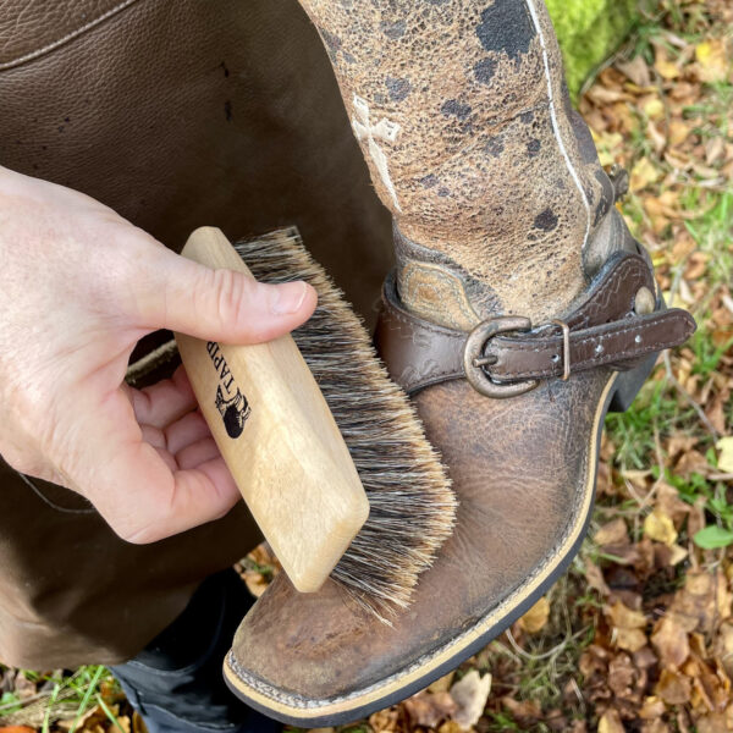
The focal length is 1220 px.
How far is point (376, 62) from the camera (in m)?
0.521
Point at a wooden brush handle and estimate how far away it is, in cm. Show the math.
Location: (276, 437)
Opposite edges: (191, 235), (330, 569)
Span in the image = sqrt((330 - 191)^2 + (569 - 235)^2) = 362 px
True span: about 16.2 cm
Depth = focal length * true span / span in the image = 1220 * 16.2 / 362 = 54.6 cm
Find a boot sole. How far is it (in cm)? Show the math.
Location: (469, 638)
Opposite edges: (297, 726), (652, 367)
Span in the image = sqrt((652 - 297)^2 + (726 - 367)^2) = 505 px
True span: about 24.1 cm
Depth = focal length * true span / span in the image = 1220 * 24.1 / 505 = 58.2 cm
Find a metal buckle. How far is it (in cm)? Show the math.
Location: (484, 361)
Opposite edges: (491, 396), (494, 318)
Span in the image = sqrt((494 - 491)^2 + (396 - 318)^2) = 78 px
True span: about 3.7 cm
Depth = focal length * true span / span in the image = 1220 * 3.7 / 78 = 57.9 cm
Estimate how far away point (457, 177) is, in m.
0.544
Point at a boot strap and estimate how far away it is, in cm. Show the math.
Location: (541, 347)
Opposite edges: (385, 359), (688, 313)
Span in the image = sqrt((688 - 385)^2 + (359 - 313)^2) = 306 px
True span: about 14.9 cm
Depth = focal length * true span / span in the image = 1220 * 14.9 / 306 = 59.4 cm
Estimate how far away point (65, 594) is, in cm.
65.4
